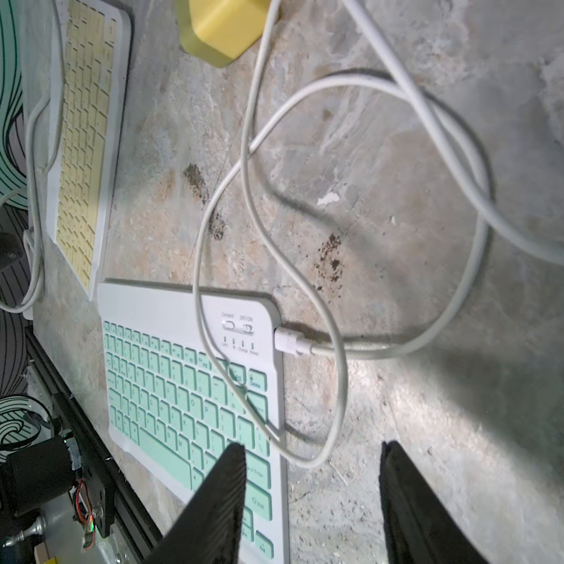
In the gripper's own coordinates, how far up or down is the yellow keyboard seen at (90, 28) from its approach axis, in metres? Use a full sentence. The TCP, moving up or down in the gripper's frame to center on the yellow keyboard seen at (90, 28), needs to go 0.146 m up.
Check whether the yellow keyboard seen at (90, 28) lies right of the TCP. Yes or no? No.
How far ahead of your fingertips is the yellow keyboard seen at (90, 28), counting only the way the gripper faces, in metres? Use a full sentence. The fingertips would come level with the yellow keyboard seen at (90, 28) after a forward move of 0.268 m.
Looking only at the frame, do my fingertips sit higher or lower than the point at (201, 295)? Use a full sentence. In the frame, the fingertips appear lower than the point at (201, 295).
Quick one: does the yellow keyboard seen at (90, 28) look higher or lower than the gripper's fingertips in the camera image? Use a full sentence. In the camera image, the yellow keyboard seen at (90, 28) appears higher than the gripper's fingertips.
